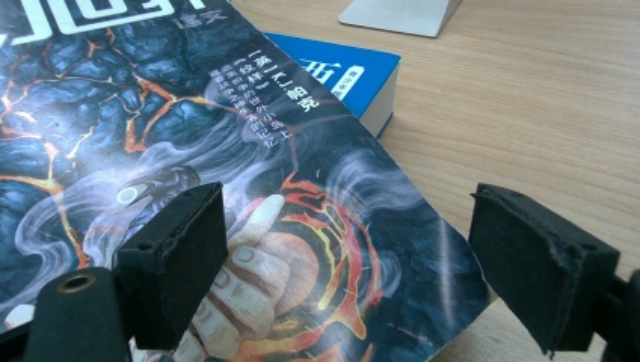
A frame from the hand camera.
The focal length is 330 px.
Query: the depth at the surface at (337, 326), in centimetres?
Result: 8.2 cm
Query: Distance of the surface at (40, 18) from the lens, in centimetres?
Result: 16.8 cm
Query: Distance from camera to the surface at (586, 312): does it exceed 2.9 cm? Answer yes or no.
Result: yes
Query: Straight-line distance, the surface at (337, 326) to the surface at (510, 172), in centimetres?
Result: 12.1 cm
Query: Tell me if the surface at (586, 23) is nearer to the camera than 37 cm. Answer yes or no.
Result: yes
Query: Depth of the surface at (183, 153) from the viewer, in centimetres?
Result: 11.3 cm
